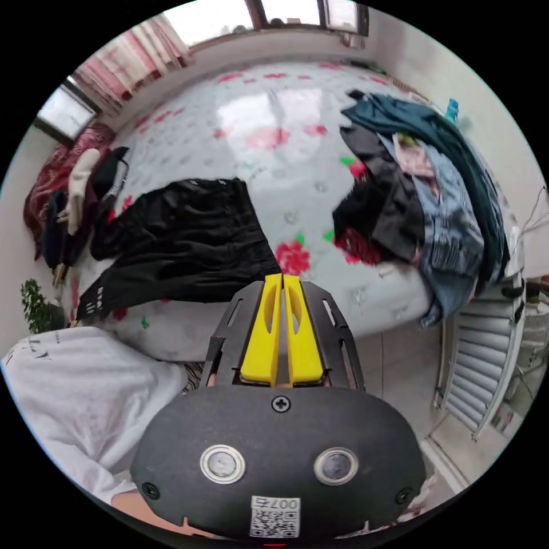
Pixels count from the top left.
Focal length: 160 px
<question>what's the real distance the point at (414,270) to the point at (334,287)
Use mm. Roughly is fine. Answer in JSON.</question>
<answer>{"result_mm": 187}</answer>
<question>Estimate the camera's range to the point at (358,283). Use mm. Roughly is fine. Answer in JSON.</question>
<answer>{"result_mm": 275}</answer>
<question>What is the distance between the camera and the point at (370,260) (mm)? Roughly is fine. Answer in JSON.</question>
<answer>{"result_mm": 275}</answer>
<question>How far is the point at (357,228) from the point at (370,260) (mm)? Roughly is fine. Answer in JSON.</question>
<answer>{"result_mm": 68}</answer>
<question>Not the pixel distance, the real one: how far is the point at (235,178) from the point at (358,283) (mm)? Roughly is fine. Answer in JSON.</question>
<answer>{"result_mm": 356}</answer>
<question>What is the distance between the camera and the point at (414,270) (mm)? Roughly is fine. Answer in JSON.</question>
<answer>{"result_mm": 258}</answer>
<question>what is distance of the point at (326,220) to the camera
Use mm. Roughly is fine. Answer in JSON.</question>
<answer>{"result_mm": 298}</answer>
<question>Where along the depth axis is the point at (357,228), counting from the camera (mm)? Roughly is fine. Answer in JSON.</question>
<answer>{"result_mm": 284}</answer>
